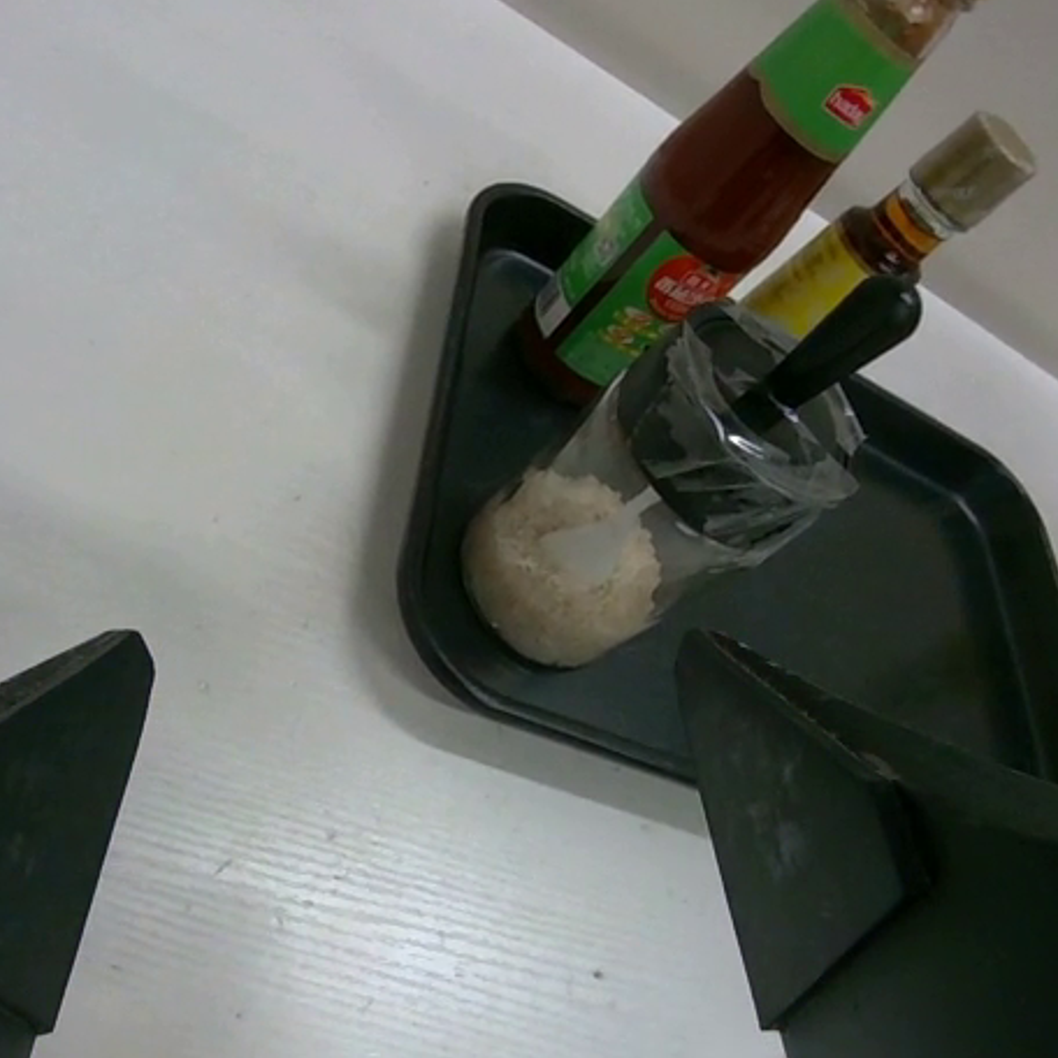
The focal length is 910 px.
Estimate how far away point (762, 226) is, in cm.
28.6
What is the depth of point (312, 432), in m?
0.293
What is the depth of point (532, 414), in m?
0.348
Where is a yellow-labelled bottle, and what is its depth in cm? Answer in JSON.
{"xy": [982, 161], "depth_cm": 27.9}
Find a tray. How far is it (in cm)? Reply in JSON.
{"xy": [922, 602], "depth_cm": 41.7}
